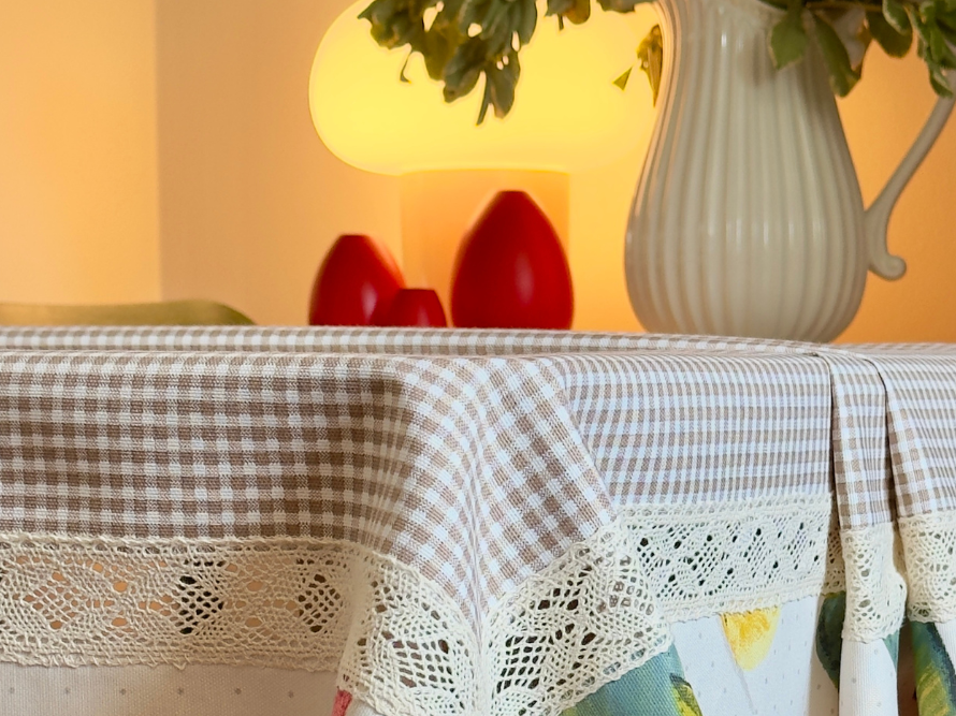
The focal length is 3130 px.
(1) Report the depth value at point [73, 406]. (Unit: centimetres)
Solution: 135.6
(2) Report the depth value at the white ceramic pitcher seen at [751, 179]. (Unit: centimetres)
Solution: 205.9
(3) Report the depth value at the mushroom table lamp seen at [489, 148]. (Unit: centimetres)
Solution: 257.9
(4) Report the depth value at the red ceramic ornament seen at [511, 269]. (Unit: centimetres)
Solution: 209.1
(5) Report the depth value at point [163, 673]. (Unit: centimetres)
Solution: 138.8
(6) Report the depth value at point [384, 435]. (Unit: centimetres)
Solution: 134.3
